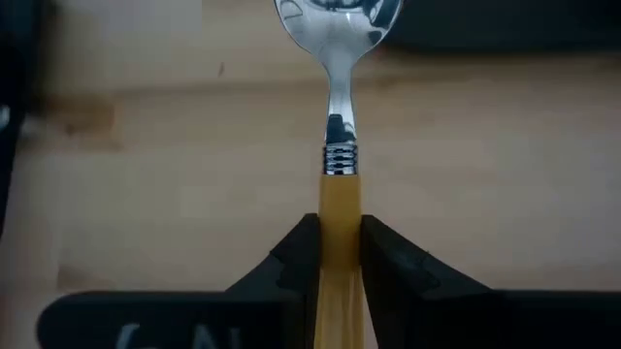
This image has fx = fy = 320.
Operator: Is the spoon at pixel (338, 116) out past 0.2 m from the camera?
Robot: No.
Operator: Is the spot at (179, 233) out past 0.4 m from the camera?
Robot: No.
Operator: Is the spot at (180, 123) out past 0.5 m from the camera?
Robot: No.
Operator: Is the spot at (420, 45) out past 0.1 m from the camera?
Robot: Yes.
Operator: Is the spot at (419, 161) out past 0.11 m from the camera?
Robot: Yes.
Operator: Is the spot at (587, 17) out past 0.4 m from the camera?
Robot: No.
